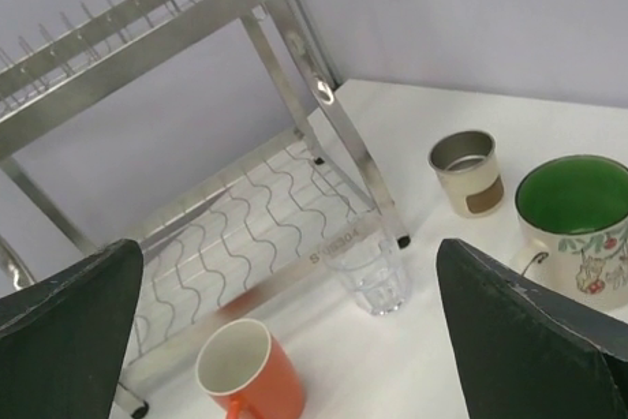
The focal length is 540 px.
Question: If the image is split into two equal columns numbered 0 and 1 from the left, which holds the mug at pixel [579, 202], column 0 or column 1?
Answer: Column 1.

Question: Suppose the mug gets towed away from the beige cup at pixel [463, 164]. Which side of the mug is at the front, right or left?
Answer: Right.

